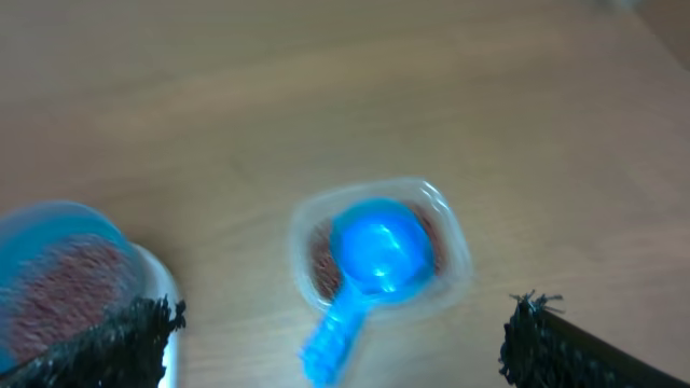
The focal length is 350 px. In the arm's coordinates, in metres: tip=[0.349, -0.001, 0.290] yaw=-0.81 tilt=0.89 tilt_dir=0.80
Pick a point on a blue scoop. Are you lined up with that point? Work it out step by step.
Blue scoop: pixel (382, 249)
Where the gripper would land if lowered straight down: (357, 354)
Gap right in the image ≈ 0.027 m
Gap up in the image ≈ 0.100 m
Image right, in the arm's axes = (cos(yaw), sin(yaw)) = (cos(-0.81), sin(-0.81)) = (0.689, -0.724)
Image up, in the arm's axes = (-sin(yaw), cos(yaw)) = (0.724, 0.689)
Move = gap right × image right + gap up × image up = 0.027 × (0.689, -0.724) + 0.100 × (0.724, 0.689) = (0.091, 0.049) m
New position = tip + move = (0.349, -0.001) + (0.091, 0.049) = (0.440, 0.048) m
Length of the move = √(0.091² + 0.049²) = 0.103 m
Lined up (within 0.02 m)? 0.103 ≥ 0.02, so no
